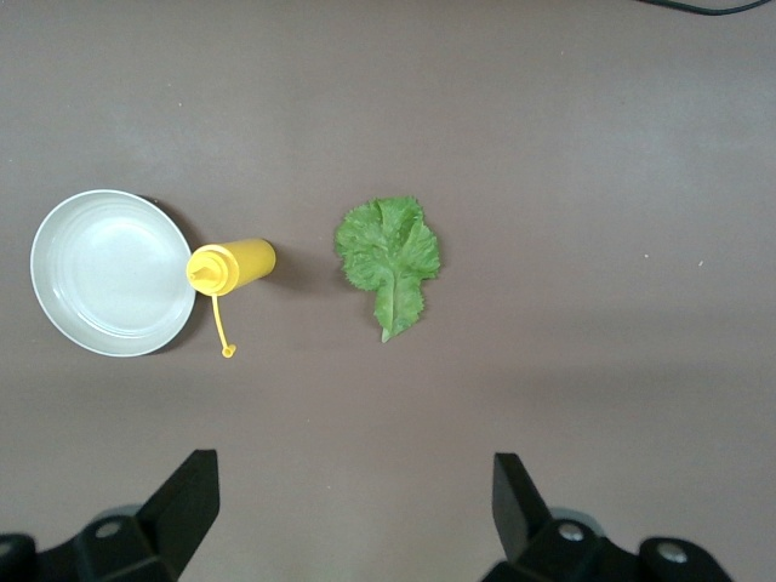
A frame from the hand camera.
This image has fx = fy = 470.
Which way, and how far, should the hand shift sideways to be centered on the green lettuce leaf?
right: 1.2cm
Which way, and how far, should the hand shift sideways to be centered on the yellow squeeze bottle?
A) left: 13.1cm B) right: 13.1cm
A)
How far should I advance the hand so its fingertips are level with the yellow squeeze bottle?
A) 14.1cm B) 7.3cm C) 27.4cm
C)
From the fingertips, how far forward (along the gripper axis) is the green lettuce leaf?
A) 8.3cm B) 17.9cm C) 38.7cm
C)
